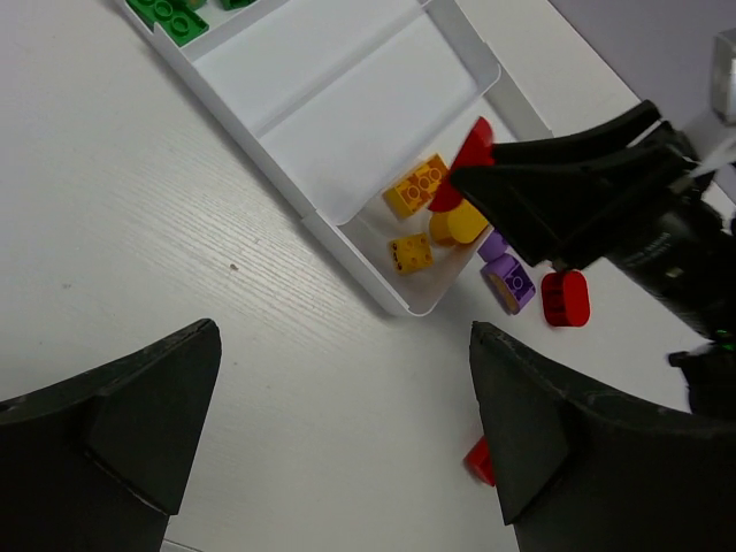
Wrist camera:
1. Which is it in the photo: is the green lego at (x=177, y=20) to the left or to the right of the yellow lego at (x=415, y=190)?
left
2. To get the green lego at (x=177, y=20) onto the yellow lego at (x=415, y=190), is the required image direction down or up?
down
